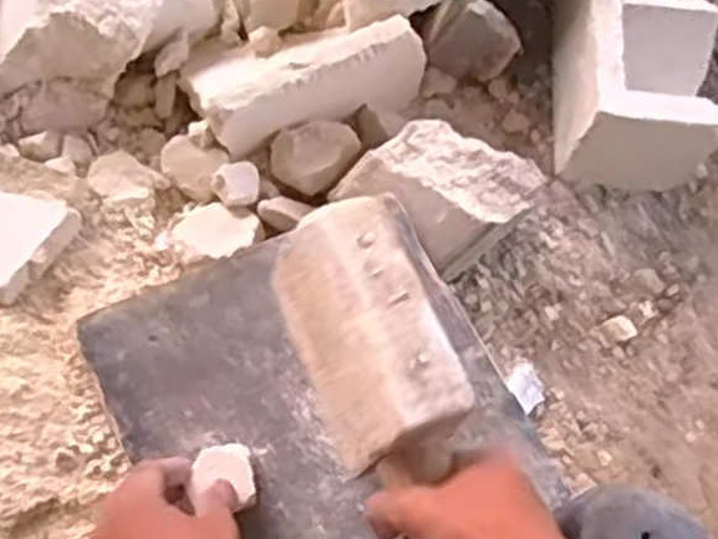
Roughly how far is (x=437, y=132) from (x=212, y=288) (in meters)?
0.204

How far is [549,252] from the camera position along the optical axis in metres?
0.773

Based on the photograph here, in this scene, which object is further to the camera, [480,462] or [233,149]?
[233,149]

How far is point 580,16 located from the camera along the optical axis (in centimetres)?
76.5

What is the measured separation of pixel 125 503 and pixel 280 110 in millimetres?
338

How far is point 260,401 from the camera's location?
61.7 cm

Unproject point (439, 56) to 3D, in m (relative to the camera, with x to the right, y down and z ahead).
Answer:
(0.063, -0.170, 0.804)

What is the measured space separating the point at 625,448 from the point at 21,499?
421 mm

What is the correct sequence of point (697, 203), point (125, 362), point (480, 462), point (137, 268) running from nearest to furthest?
point (480, 462) → point (125, 362) → point (137, 268) → point (697, 203)

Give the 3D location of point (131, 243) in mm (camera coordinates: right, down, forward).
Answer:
(-166, -19, 698)

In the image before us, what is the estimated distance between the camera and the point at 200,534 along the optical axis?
0.480 metres

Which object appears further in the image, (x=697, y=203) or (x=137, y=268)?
(x=697, y=203)

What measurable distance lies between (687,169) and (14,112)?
535 mm

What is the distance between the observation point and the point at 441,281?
0.677m

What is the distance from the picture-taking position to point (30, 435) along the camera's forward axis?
56.9cm

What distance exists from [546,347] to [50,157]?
402 millimetres

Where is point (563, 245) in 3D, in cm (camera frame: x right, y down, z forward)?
(15.8, -1.7, 77.8)

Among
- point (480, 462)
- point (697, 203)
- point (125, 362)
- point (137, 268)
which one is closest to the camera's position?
point (480, 462)

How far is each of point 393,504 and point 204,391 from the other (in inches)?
6.61

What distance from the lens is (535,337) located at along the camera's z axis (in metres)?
0.734

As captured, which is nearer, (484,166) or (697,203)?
(484,166)

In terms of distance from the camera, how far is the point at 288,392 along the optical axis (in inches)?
24.46

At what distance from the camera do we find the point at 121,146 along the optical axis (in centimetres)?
76.2
